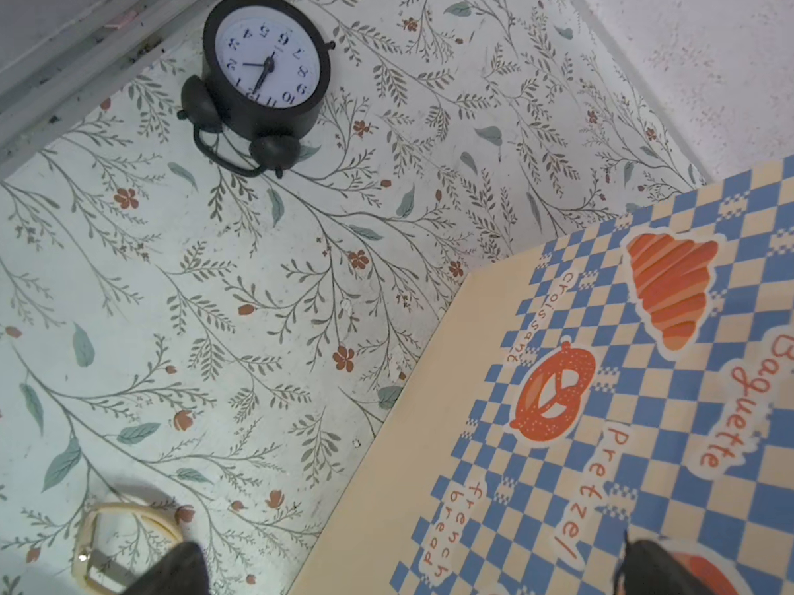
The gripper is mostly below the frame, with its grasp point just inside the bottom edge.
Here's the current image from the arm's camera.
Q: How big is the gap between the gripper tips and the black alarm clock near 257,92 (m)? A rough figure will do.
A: 0.31 metres
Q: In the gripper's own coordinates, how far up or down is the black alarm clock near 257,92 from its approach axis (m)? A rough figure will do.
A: 0.08 metres up
